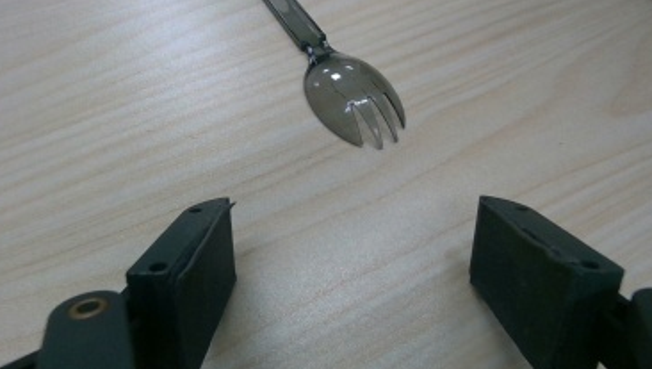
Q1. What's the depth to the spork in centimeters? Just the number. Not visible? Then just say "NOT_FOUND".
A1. 14.1

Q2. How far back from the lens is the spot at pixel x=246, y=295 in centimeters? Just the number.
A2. 10.4

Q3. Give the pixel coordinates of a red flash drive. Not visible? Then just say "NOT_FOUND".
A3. NOT_FOUND

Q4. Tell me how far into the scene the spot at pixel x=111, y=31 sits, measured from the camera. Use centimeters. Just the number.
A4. 15.8

